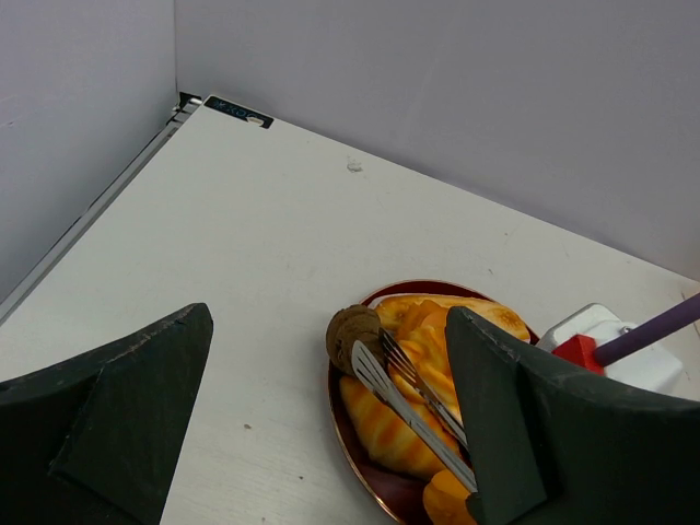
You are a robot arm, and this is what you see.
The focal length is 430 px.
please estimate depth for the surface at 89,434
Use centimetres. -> around 7.8 centimetres
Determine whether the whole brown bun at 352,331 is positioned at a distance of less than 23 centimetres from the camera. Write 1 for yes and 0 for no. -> 0
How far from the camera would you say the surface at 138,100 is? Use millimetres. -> around 601 millimetres
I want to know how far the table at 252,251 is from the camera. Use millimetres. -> around 537 millimetres
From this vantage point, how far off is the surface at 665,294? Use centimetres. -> around 71.8 centimetres
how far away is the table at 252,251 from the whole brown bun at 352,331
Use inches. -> around 7.7 inches
